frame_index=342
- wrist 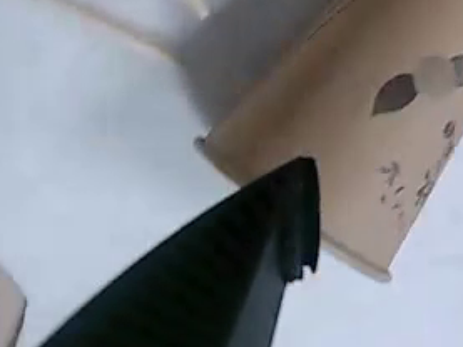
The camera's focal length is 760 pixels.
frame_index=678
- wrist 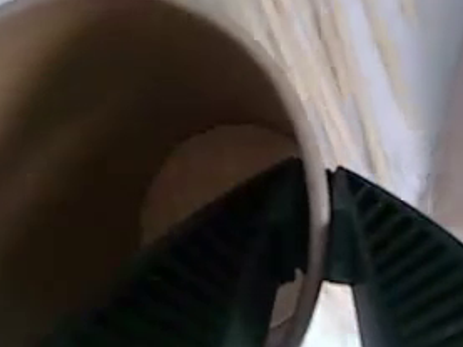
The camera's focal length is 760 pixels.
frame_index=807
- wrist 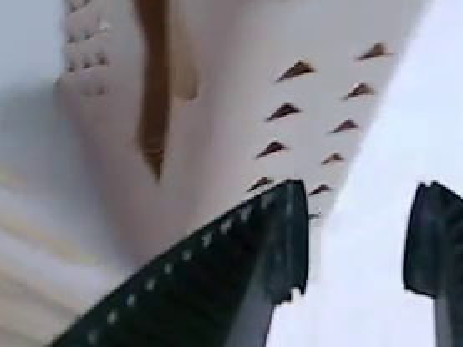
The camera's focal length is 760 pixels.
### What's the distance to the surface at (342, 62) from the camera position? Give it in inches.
~8.1 inches

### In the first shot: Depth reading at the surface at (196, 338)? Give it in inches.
~3.9 inches

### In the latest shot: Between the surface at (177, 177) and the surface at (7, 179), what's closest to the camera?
the surface at (177, 177)

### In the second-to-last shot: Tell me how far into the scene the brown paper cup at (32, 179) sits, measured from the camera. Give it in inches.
~7.1 inches

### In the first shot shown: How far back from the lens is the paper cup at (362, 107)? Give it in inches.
~8.1 inches

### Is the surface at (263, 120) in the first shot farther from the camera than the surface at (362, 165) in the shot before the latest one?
no

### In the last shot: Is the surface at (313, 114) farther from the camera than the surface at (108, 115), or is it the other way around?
the surface at (108, 115)

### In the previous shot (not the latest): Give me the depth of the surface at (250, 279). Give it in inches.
~4.4 inches

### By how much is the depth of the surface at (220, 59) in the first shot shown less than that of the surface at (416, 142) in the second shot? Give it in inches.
1.8 inches

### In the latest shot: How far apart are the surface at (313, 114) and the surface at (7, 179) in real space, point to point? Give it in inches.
~5.9 inches

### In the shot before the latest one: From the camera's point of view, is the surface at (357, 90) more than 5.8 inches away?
yes

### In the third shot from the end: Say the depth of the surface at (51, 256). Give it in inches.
~10.4 inches

